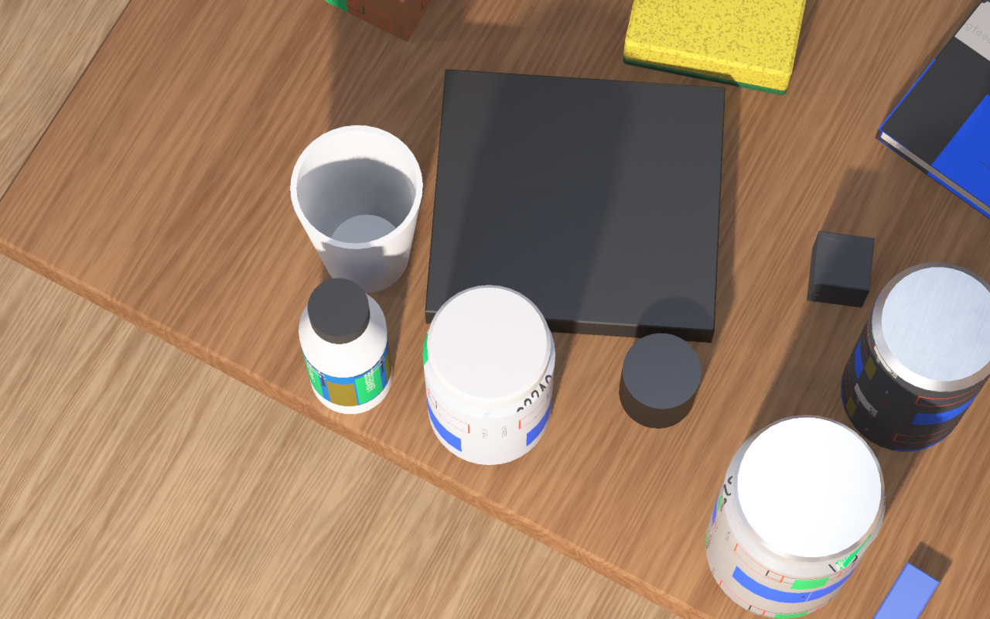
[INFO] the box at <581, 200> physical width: 0.5 ft
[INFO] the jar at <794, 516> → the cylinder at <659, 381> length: 0.5 ft
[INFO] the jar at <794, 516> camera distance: 3.8 ft
